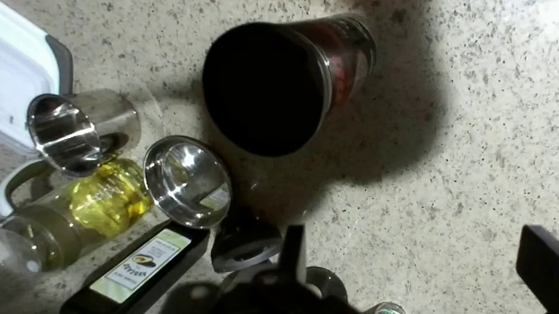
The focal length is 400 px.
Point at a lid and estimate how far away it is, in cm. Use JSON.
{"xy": [188, 183], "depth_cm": 55.1}
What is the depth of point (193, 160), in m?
0.53
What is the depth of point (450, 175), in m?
0.45
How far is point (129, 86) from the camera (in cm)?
51.5
